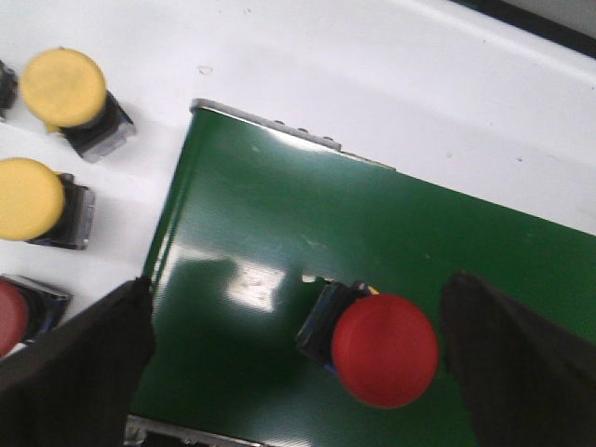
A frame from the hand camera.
### Which direction would be a mistaken instruction for sliding from the red button at (x=384, y=346) over to the yellow button at (x=32, y=191) in this image, right or left?
right

### If one person said the red button at (x=384, y=346) is left of the yellow button at (x=32, y=191) and another said the yellow button at (x=32, y=191) is left of the red button at (x=384, y=346), which claim would be wrong, the second claim or the first claim?
the first claim

